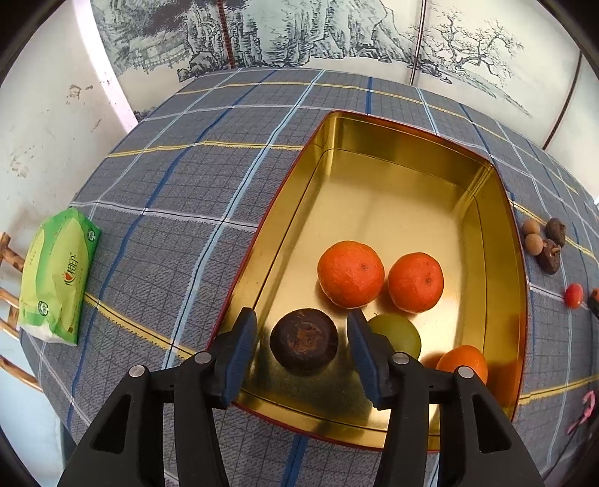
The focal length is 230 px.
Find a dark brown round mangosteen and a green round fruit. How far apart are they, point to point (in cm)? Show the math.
Dark brown round mangosteen: at (304, 339), depth ≈ 11.8 cm
Green round fruit: at (396, 327), depth ≈ 11.0 cm
Offset in the image plane ≈ 4.9 cm
Depth offset = 11.8 - 11.0 = 0.8 cm
Total distance = sqrt(offset in the image plane^2 + depth offset^2) = sqrt(4.9^2 + 0.8^2) = 5.0 cm
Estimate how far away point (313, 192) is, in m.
0.196
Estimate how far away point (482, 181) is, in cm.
17.1
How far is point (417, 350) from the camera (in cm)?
10.4
